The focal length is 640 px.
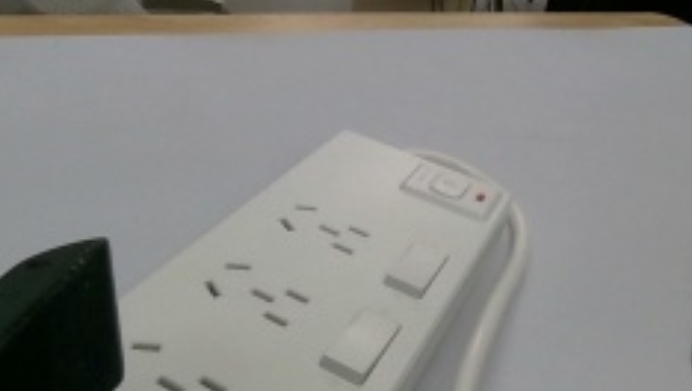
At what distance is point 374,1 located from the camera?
1710 millimetres

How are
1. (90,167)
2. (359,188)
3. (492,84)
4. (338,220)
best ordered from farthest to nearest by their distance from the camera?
1. (492,84)
2. (90,167)
3. (359,188)
4. (338,220)

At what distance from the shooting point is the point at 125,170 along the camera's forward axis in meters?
0.295

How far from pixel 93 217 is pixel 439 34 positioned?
0.343 metres

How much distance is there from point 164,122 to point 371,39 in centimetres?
20.3

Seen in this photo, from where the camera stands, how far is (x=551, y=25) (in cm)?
64.8

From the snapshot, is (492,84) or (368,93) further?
(492,84)

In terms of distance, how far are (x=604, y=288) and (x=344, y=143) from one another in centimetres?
13.0

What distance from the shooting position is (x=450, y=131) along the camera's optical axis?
0.376m

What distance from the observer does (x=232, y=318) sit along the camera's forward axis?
0.191 metres

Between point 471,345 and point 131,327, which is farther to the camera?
point 471,345

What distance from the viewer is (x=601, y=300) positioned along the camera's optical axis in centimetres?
26.5

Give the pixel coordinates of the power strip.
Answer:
(306, 348)

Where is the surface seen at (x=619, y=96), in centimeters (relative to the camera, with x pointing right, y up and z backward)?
(19.5, 7.1, -46.3)

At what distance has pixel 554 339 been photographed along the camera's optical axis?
9.51 inches

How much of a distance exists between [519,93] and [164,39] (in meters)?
0.239

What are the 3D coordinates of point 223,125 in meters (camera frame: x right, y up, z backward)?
(-0.065, 0.037, -0.343)

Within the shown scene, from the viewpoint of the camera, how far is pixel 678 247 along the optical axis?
30.8 centimetres
